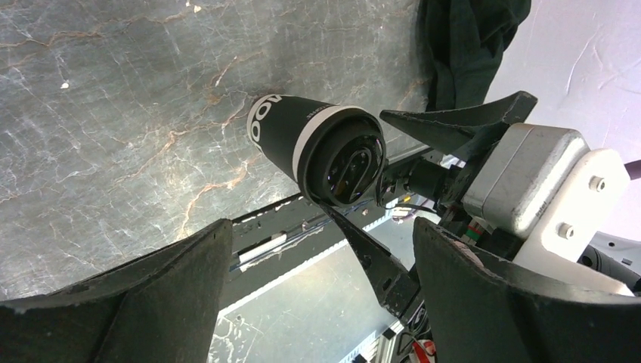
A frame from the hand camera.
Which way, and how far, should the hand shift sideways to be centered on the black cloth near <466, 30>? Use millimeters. right: 197
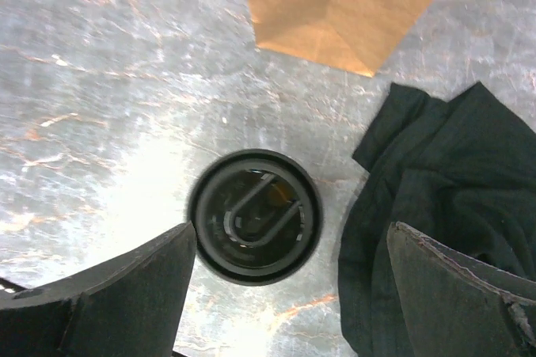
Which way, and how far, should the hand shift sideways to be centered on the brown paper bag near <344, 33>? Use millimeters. right: 41
